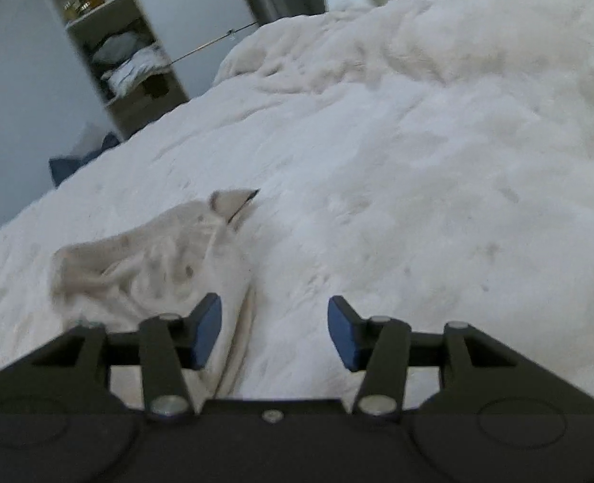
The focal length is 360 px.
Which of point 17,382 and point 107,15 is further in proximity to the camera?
point 107,15

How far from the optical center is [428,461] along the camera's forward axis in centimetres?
4.4

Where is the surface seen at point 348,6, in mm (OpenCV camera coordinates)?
(148, -626, 796)

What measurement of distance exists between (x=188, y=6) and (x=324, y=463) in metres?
1.99

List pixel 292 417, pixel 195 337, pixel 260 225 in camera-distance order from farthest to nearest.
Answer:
pixel 260 225 > pixel 195 337 > pixel 292 417

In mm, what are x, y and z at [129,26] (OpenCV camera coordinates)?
(-905, -1179, 1523)

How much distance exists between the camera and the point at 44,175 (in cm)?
179.0

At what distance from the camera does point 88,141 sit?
1785 millimetres

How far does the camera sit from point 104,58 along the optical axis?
1.54 m

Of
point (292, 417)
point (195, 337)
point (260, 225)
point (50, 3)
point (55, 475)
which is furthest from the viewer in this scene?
point (50, 3)

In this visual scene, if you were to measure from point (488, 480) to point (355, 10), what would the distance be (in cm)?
96.6

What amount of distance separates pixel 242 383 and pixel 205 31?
1.85 meters

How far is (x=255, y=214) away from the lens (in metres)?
0.38

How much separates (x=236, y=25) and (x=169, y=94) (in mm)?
529

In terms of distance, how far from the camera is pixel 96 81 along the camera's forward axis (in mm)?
1592

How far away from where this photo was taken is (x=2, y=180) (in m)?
1.69

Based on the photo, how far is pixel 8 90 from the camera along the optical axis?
4.892 ft

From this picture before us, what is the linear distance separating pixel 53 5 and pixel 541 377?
228.6 centimetres

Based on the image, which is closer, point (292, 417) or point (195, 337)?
point (292, 417)

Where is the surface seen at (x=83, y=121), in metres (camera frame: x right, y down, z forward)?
(-1.267, -0.708, 1.747)

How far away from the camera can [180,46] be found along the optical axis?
1575 mm

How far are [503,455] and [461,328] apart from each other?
51mm

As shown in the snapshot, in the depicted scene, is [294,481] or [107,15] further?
[107,15]
